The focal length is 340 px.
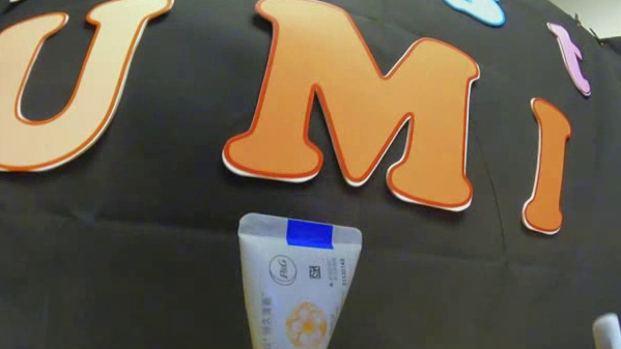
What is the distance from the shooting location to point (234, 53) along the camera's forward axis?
1.374ft

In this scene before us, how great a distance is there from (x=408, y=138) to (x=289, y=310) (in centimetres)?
42.7

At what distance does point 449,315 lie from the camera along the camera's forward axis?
0.487m

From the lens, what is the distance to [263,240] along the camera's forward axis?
8.6cm

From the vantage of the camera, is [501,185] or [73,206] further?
[501,185]

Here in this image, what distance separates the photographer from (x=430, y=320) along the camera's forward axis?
0.475 metres

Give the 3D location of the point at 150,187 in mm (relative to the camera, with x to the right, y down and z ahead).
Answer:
(-192, 10, 372)

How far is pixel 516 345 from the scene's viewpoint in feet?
1.805

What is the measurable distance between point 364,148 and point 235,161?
0.558 feet

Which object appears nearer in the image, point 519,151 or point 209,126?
point 209,126

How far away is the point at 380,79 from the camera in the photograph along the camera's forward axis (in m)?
0.468

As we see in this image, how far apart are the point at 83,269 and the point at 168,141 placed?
21.9cm

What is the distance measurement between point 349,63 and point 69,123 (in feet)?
1.267

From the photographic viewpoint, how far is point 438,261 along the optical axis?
0.479 m

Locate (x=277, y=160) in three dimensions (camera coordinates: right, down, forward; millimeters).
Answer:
(-40, -21, 413)

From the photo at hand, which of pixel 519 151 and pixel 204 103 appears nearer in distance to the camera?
pixel 204 103

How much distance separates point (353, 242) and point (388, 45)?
0.483m

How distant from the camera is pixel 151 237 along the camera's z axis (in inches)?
14.42

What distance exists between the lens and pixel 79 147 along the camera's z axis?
0.351 meters

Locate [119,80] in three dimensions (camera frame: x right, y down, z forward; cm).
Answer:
(-23.7, -15.9, 37.2)

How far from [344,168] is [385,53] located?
8.86 inches
